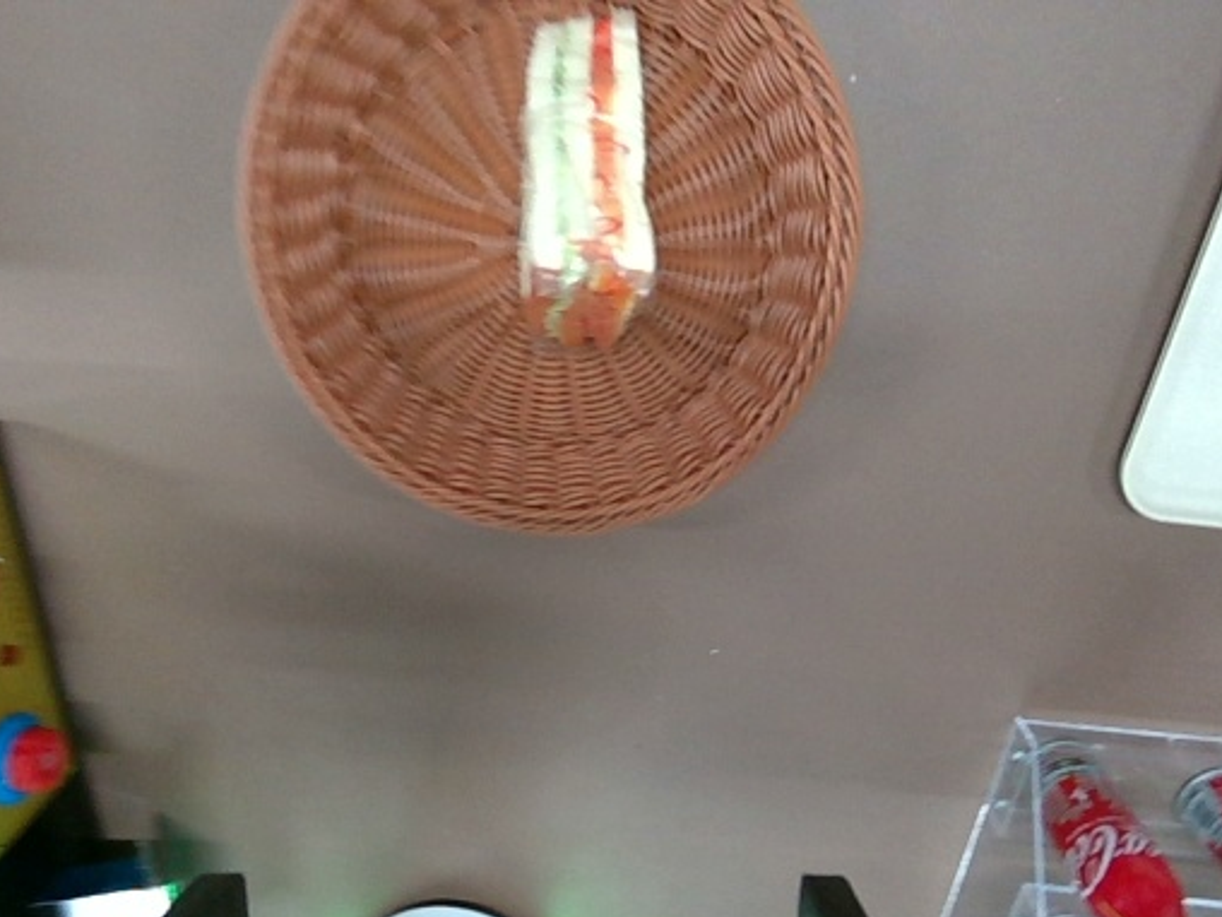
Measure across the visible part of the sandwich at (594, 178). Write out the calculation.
Physical size ≈ 5.0 cm
Opposite edges: (525, 178), (643, 178)
Size in the image = 643 - 525 = 118 px
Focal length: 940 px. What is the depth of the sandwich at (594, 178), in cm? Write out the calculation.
Distance from the camera = focal length · physical size / size in the image = 940 · 5.0 / 118 = 39.8 cm
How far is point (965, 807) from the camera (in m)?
0.649
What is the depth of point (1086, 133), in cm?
45.4
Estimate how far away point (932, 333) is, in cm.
50.2
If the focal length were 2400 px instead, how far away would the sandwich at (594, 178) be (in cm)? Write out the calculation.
Distance from the camera = focal length · physical size / size in the image = 2400 · 5.0 / 118 = 101.7 cm
